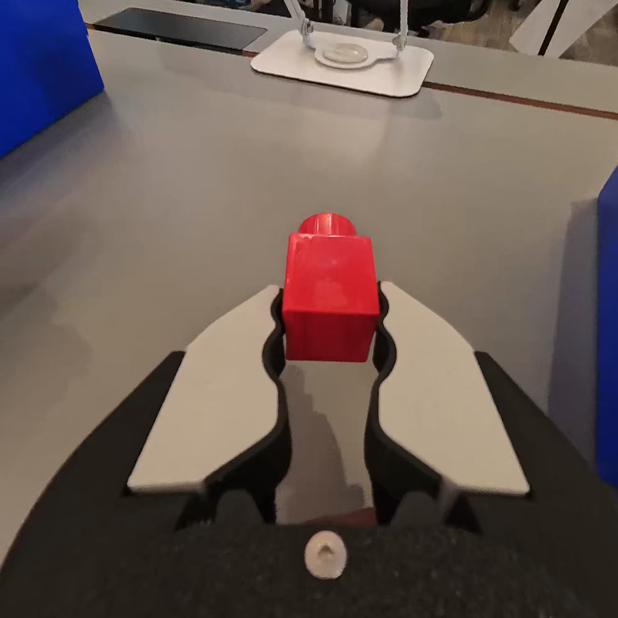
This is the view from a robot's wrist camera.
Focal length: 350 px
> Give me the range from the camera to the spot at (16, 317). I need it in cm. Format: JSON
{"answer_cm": 23.8}
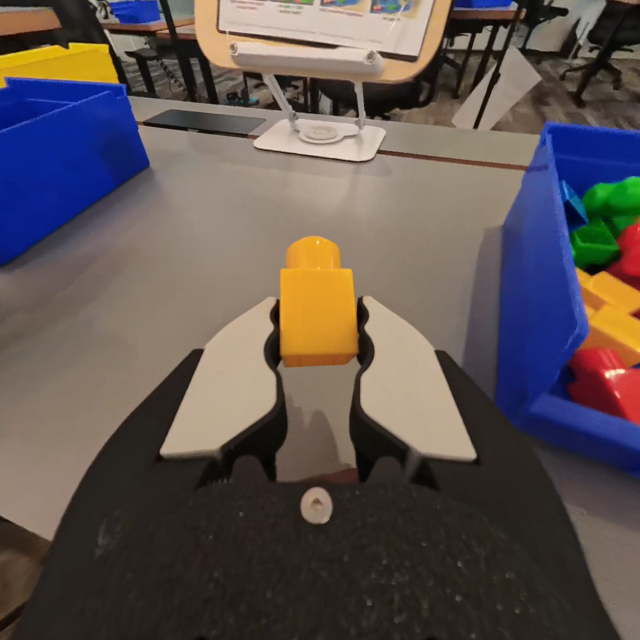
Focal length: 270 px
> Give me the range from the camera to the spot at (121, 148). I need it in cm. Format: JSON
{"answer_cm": 39.3}
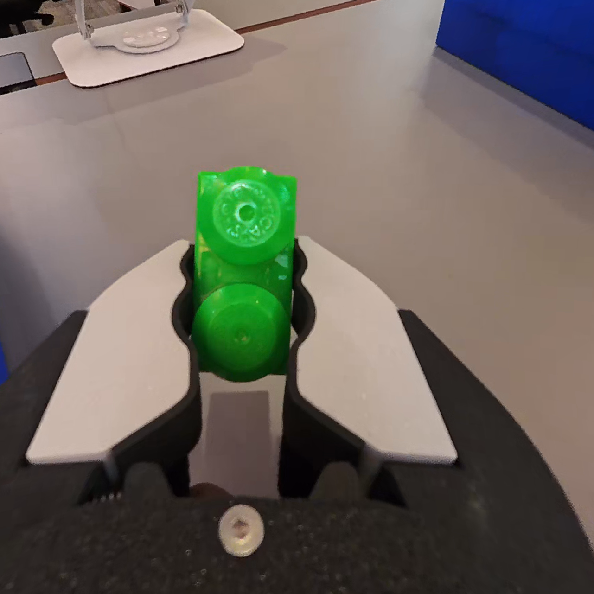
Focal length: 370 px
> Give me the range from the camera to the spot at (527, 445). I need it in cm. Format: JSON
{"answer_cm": 7.1}
